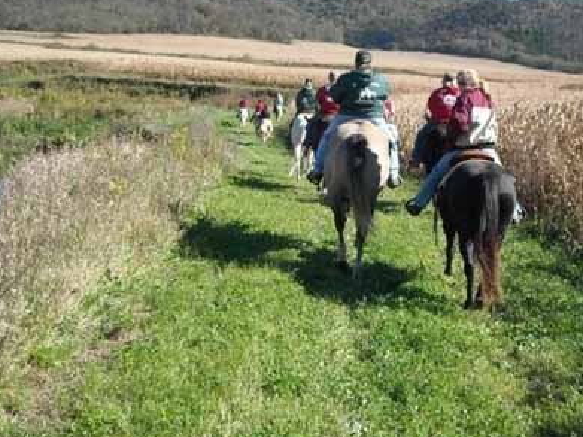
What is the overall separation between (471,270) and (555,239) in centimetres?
393

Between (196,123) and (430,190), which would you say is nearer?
(430,190)

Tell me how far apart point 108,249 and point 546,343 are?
504cm

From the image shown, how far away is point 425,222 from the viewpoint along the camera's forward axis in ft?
40.9

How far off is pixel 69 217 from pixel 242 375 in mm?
3698

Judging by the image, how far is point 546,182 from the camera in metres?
12.3

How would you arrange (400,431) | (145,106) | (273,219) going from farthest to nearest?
(145,106) → (273,219) → (400,431)

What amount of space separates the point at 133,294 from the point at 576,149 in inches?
329

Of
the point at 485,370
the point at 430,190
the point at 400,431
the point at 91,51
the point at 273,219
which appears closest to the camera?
the point at 400,431

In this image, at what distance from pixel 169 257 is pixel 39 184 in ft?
7.48

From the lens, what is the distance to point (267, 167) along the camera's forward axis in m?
18.6

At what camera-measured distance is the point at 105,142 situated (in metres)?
13.8

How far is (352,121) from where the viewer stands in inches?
358

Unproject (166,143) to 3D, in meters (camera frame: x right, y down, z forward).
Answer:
(-2.70, -1.62, 14.34)

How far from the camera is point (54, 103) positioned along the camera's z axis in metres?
40.5

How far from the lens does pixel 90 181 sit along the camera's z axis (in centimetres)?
994

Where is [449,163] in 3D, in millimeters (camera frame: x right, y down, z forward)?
(1995, -697, 8237)

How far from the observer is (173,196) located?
11324 mm

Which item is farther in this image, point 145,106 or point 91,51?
point 91,51

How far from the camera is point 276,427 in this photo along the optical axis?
4.84m

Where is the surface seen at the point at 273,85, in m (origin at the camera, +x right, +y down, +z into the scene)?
(-1.36, -10.17, 50.35)

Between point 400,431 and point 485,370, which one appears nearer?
point 400,431

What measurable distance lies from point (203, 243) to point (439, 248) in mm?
3708
